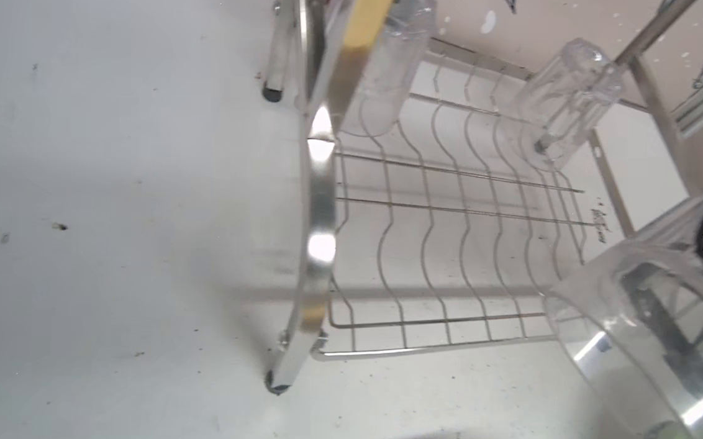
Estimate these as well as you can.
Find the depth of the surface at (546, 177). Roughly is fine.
about 47 centimeters
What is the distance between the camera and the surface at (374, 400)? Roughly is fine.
about 29 centimeters
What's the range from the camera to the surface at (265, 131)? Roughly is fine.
about 38 centimeters
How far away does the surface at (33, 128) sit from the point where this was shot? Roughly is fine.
about 32 centimeters
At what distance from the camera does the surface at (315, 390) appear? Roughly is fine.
about 29 centimeters
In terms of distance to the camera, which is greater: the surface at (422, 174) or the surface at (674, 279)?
the surface at (422, 174)
